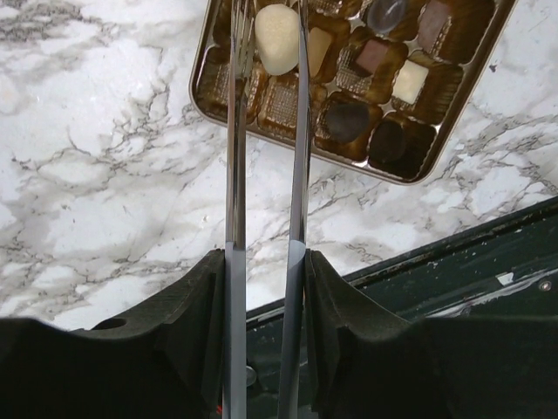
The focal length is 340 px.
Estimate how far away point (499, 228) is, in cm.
33.9
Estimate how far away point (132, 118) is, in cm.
28.2
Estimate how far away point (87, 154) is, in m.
0.290
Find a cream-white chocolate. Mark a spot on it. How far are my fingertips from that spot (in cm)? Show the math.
Where the fingertips would meet: at (266, 257), depth ≈ 14.9 cm
Cream-white chocolate: at (411, 78), depth ≈ 26.0 cm
Ahead = object depth − fingertip depth = 26.0 − 14.9 = 11.1 cm
Right of the fingertips ≈ 10.6 cm
Down from the fingertips ≈ -12.3 cm
Distance = √(ahead² + right² + down²) = √(11.1² + 10.6² + (-12.3)²) = 19.7 cm
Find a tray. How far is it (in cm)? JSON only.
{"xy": [456, 60], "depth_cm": 24.2}
